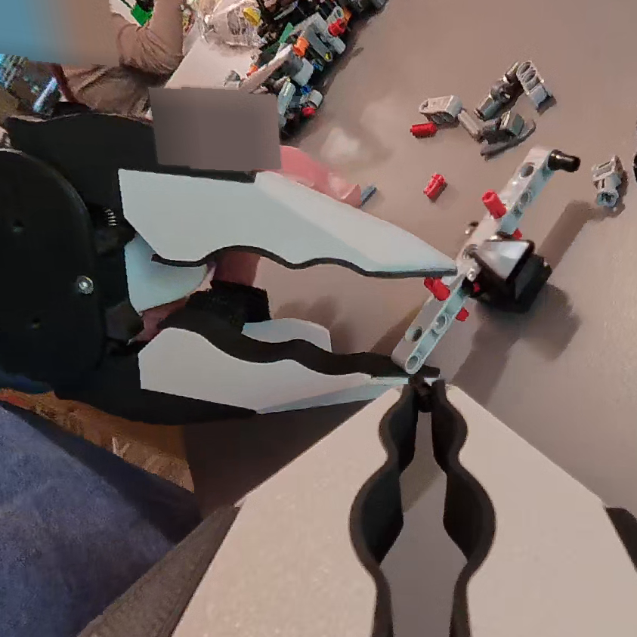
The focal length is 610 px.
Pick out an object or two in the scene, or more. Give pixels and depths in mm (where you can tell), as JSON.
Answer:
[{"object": "beam", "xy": [514, 202], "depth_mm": 197}, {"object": "small black pin", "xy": [425, 388]}]

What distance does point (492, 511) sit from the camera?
86 mm

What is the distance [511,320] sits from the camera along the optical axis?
0.202 meters

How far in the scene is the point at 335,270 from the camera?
12.23 inches

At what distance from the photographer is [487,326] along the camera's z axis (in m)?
0.210

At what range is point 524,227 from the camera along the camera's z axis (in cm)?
22.3

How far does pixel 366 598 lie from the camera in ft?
0.239

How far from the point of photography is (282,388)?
0.691ft
